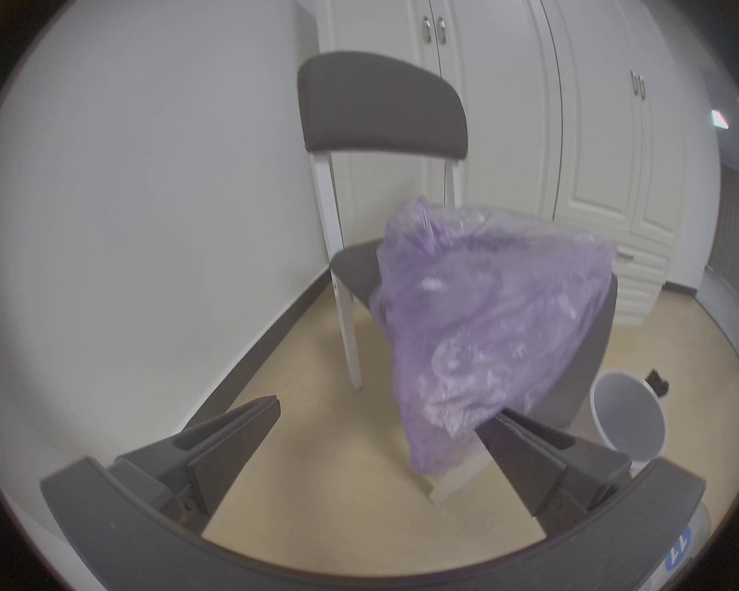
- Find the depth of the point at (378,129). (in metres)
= 0.299
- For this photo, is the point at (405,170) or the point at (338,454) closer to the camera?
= point at (338,454)
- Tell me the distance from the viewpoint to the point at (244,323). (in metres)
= 0.633
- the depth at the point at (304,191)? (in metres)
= 0.893
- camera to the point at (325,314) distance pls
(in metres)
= 0.952
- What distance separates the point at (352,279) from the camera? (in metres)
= 0.280
